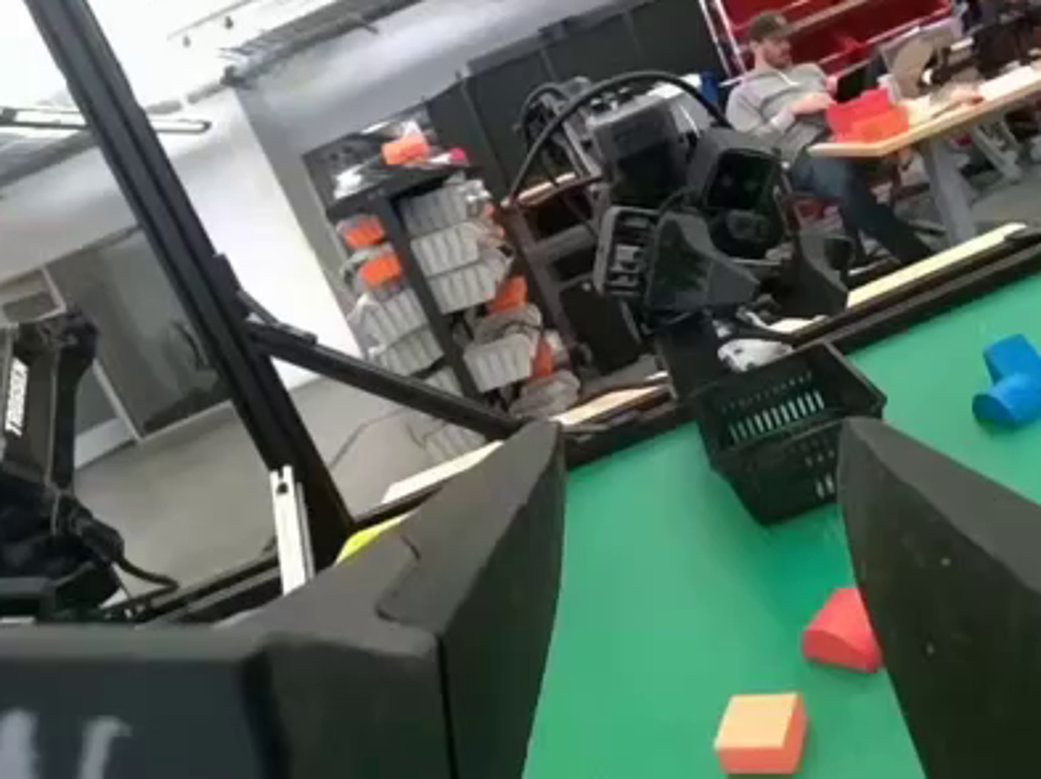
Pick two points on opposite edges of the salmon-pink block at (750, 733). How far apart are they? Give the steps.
True size ≈ 3.4 cm
Endpoints: (719, 733), (803, 733)
Apparent size = 803 − 719 = 84 px
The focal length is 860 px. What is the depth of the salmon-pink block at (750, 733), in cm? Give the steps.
Distance from the camera = focal length × true size / apparent size = 860 × 3.4 / 84 = 34.8 cm
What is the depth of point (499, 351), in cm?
293.4
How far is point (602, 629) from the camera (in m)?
0.485
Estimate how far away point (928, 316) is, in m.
0.728
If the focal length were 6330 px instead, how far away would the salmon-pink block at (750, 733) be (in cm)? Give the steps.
Distance from the camera = focal length × true size / apparent size = 6330 × 3.4 / 84 = 256.2 cm
